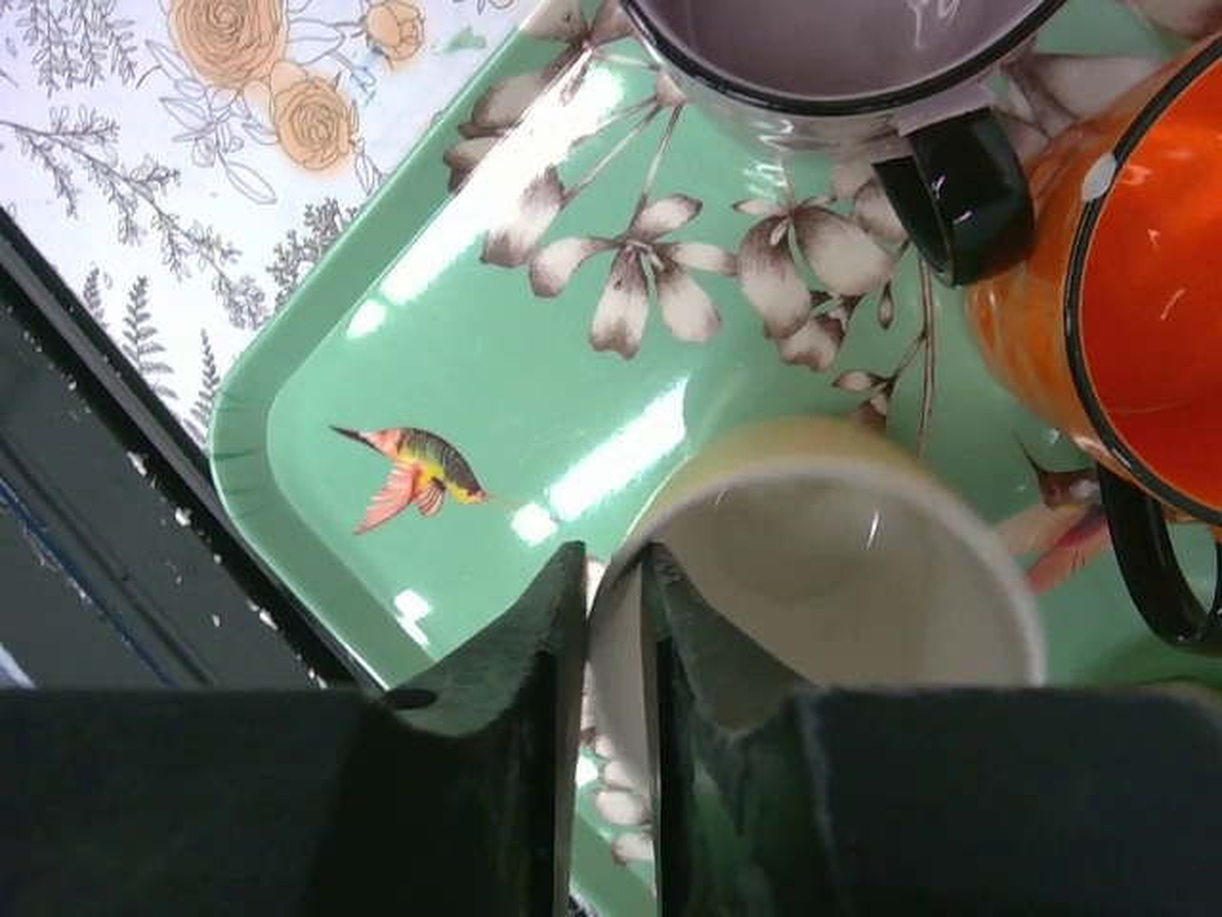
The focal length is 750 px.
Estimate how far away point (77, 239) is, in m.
0.27
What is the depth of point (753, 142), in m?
0.21
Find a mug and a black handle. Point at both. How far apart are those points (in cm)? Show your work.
Mug: at (812, 530), depth ≈ 20.4 cm
Black handle: at (961, 195), depth ≈ 13.4 cm
Offset in the image plane ≈ 6.7 cm
Depth offset = 20.4 − 13.4 = 7.0 cm
Distance = √(offset in the image plane² + depth offset²) = √(6.7² + 7.0²) = 9.7 cm
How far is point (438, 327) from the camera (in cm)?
24.1
